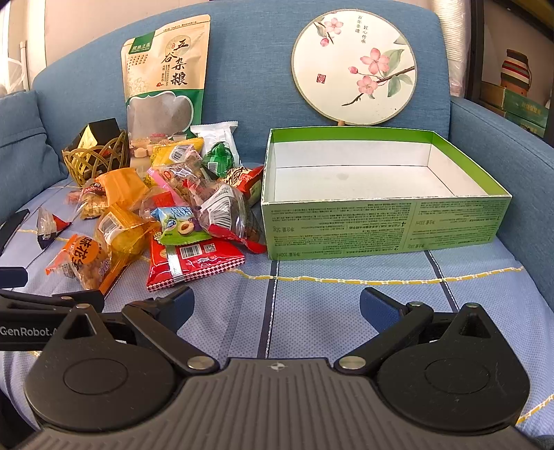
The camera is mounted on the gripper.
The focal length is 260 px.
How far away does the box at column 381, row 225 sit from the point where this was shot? 8.8 in
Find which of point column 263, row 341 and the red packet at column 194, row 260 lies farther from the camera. The red packet at column 194, row 260
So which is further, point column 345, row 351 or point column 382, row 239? Point column 382, row 239
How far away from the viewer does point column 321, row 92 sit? 14.7 in
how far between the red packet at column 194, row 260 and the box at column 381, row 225 6.8 in
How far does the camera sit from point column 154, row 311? 3.4 in
